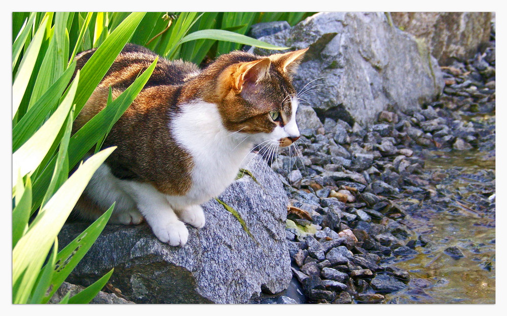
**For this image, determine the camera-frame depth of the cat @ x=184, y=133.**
approx. 40.6 inches

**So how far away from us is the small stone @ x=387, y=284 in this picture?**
approx. 44.9 inches

